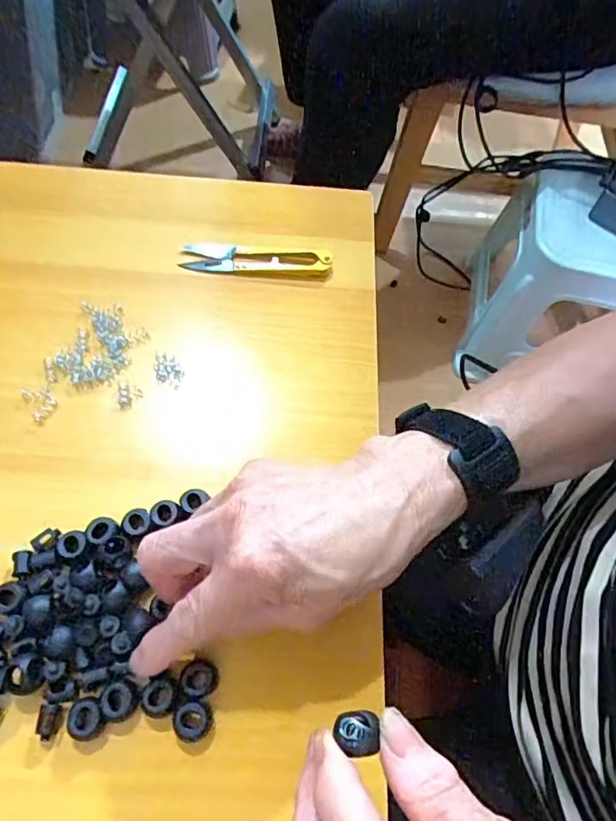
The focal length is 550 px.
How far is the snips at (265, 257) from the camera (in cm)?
39.8
